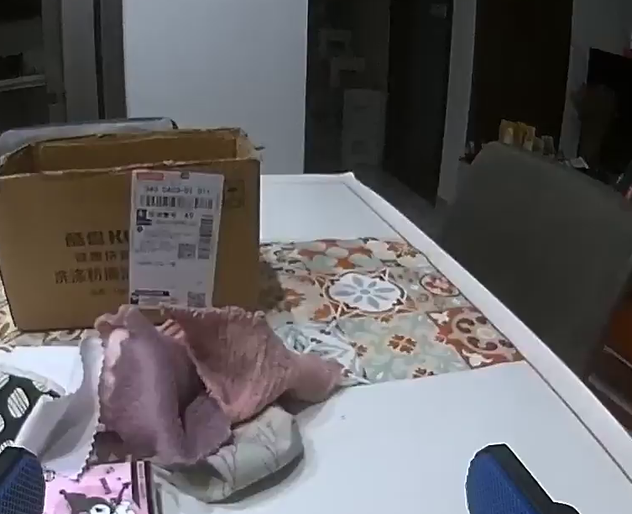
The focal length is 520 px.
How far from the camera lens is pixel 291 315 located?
0.483 metres

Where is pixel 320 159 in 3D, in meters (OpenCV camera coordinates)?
(0.039, -0.723, 3.827)

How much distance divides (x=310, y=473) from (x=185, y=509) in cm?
8.2

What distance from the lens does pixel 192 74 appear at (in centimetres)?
154.5

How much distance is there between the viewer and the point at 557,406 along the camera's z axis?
379mm

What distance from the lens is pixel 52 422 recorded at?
254mm

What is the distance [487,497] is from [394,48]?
381.3 centimetres

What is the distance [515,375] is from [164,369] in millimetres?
293

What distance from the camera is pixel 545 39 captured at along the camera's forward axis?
99.82 inches

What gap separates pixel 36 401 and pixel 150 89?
56.82 inches

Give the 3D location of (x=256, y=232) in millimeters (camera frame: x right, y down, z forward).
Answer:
(-50, -21, 434)

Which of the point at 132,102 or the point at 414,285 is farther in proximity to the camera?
the point at 132,102

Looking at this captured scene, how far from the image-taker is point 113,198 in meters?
0.388

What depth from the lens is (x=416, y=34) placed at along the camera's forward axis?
125.62 inches

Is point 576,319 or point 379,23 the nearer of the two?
point 576,319

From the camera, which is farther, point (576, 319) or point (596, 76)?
point (596, 76)

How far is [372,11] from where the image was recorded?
3.597 m
